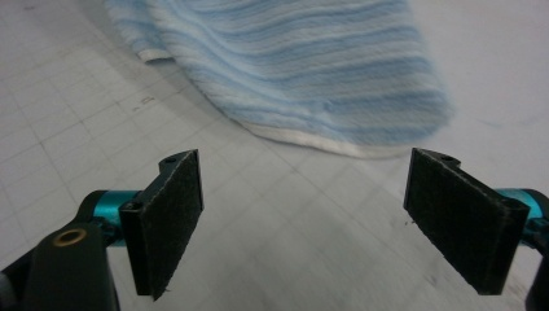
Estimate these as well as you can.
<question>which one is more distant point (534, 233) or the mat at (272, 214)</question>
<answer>The mat at (272, 214)</answer>
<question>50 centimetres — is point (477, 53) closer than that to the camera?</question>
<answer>Yes</answer>
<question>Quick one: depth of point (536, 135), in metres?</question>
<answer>0.168 metres</answer>
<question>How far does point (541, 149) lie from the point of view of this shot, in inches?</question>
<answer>6.4 inches</answer>
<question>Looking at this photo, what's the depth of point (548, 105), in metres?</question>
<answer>0.183 metres</answer>
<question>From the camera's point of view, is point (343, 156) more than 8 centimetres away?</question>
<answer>Yes</answer>
